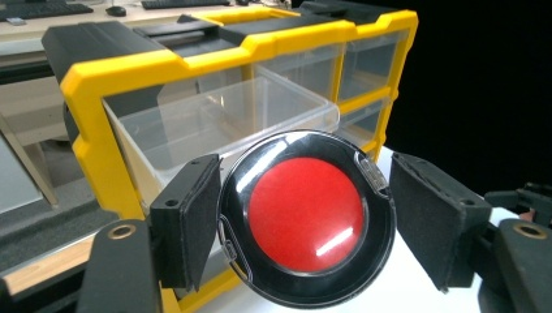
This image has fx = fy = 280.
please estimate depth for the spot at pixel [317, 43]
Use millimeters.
278 mm or so.

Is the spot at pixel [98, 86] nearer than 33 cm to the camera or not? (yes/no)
yes

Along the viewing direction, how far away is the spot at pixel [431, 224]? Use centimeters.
It's roughly 7.6 cm from the lens.

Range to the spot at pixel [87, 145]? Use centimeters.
Depth: 18.3 cm.

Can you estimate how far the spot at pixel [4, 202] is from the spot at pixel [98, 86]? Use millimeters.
About 1473 mm.

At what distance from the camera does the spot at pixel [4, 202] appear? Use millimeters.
Estimated at 1186 mm.

